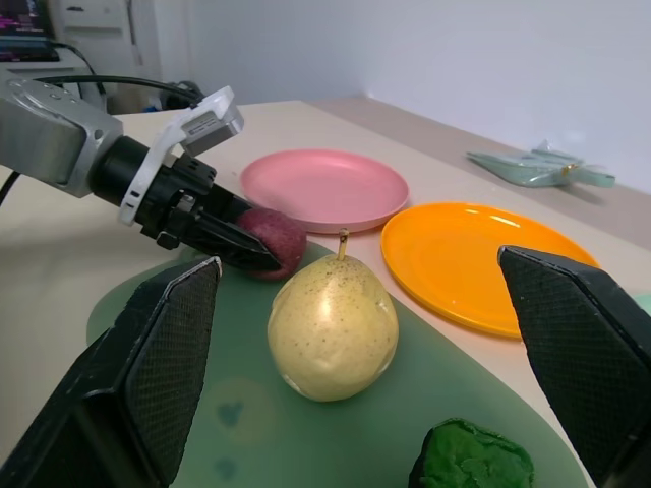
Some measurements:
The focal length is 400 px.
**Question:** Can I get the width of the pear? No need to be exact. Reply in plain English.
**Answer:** A grasp on the pear requires a jaw opening of about 7 centimeters.

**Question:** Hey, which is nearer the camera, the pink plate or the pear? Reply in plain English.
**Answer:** Between the pear and the pink plate, the nearer to the camera turns out to be the pear.

